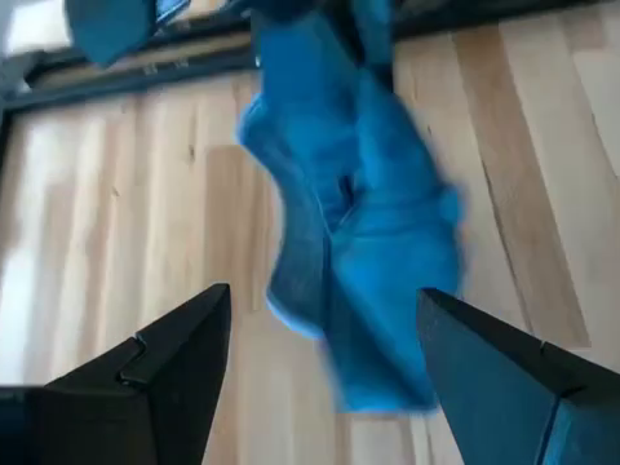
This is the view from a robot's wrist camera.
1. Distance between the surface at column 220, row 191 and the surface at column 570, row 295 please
30.2 centimeters
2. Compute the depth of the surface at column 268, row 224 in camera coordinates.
37.6 centimeters
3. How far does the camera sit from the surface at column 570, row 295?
31.3 centimeters
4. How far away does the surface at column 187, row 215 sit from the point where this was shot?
39.4 centimeters
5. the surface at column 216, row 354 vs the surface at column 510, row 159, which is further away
the surface at column 510, row 159
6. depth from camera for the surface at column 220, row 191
39.6 centimeters
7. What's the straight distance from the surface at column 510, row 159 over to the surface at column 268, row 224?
21.4 centimeters
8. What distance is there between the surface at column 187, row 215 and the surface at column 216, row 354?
32.1 centimeters
